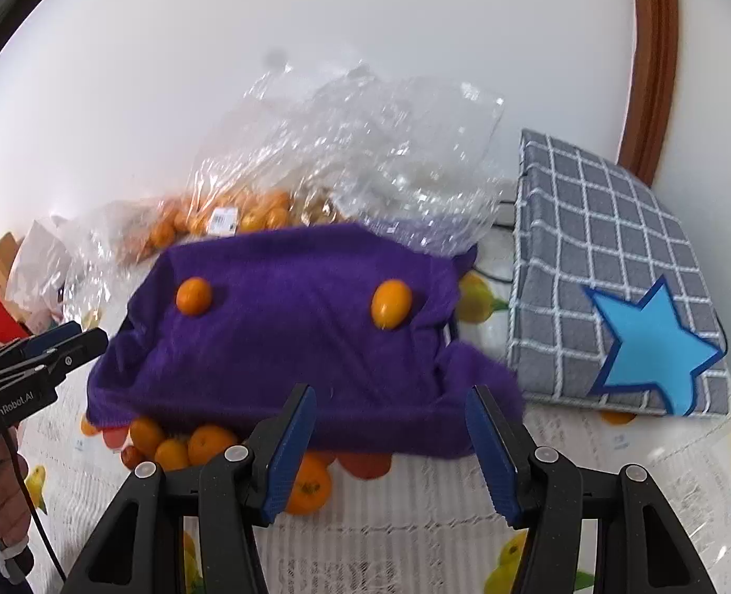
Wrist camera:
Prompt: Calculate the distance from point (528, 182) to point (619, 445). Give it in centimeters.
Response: Just about 27.3 centimeters.

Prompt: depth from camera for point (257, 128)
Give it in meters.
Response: That's 0.376 meters.

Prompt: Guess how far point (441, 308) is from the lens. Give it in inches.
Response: I'd say 9.5 inches.

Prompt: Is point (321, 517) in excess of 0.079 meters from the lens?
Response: yep

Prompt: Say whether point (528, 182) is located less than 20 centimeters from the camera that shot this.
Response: nope

